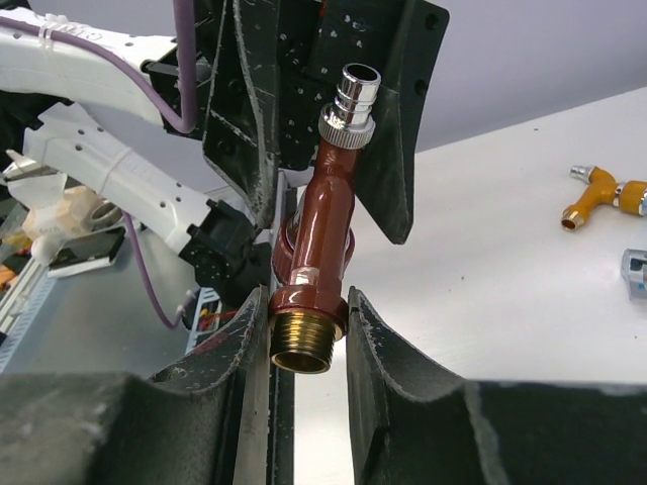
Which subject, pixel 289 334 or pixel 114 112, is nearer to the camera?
pixel 289 334

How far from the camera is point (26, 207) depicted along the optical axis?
84.6 centimetres

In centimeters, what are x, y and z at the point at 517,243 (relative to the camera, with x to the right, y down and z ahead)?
(24.3, -0.4, 49.5)

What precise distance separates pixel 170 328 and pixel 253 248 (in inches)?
6.72

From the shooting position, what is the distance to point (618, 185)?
472mm

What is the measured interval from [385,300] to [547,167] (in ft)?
1.031

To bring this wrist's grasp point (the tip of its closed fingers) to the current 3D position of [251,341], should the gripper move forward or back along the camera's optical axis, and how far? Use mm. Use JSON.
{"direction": "back", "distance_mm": 54}

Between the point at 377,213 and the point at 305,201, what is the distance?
4.8 cm

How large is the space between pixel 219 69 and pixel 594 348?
0.411 meters

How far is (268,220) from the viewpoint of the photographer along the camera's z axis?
6.11 inches

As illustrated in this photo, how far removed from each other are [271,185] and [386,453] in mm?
114

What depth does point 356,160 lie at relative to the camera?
167 millimetres

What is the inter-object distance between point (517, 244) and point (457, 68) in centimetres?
34.9

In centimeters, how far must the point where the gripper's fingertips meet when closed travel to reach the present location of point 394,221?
5.6

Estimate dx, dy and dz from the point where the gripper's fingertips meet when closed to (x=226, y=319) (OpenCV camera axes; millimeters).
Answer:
(-130, 83, 401)

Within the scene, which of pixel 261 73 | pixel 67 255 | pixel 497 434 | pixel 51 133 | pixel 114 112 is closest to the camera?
pixel 497 434

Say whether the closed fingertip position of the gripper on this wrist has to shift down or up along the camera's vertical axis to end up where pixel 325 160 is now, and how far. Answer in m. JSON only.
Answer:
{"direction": "up", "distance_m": 0.055}

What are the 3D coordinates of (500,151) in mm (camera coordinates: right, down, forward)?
(282, -151, 626)

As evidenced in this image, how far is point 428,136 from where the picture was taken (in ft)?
2.485

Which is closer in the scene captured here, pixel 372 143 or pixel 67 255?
pixel 372 143

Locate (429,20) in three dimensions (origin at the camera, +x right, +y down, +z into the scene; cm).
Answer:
(5.2, -11.1, 19.4)

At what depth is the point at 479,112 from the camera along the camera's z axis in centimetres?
72.7

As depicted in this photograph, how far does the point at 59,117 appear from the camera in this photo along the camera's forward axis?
40.9 cm

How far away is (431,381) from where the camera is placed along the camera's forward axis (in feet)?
0.227

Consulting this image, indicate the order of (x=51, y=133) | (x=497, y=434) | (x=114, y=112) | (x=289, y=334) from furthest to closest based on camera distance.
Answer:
(x=114, y=112) → (x=51, y=133) → (x=289, y=334) → (x=497, y=434)

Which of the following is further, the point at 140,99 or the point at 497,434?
the point at 140,99

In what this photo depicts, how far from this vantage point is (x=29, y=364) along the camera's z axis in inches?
24.71
